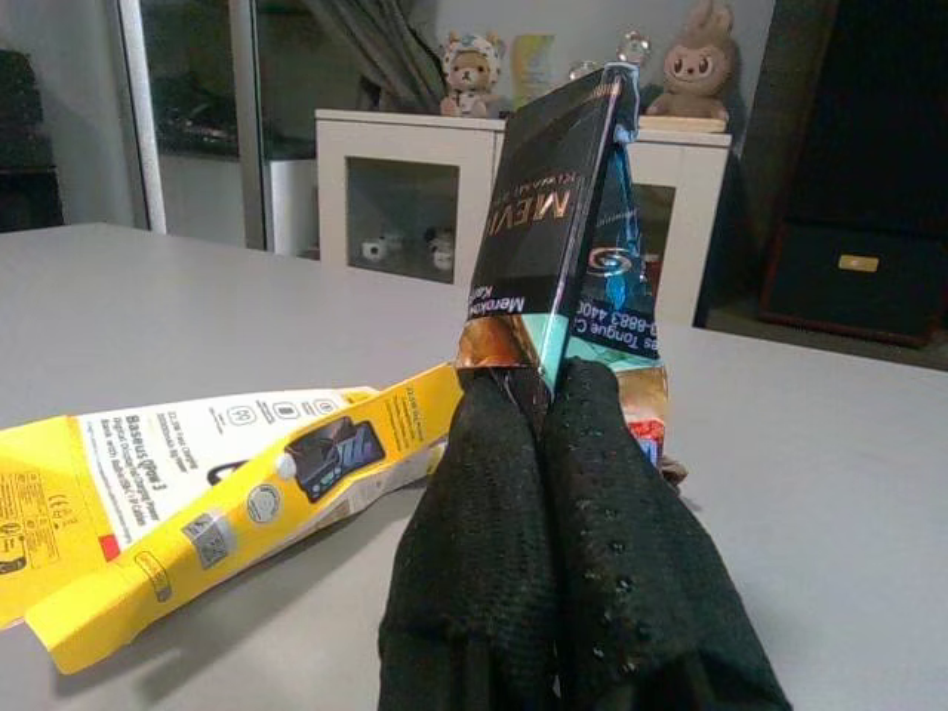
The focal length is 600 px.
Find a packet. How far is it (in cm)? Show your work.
Position in the image: (334, 465)
Edge pixels: (228, 475), (273, 553)
Apparent size = sqrt((273 - 228)**2 + (553 - 475)**2) = 90 px
Physical size ~ 3.5 cm
Distance = focal length * physical size / apparent size = 600 * 3.5 / 90 = 23.3 cm
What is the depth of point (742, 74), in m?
1.20
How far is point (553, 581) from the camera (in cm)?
6.0
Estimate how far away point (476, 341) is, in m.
0.11
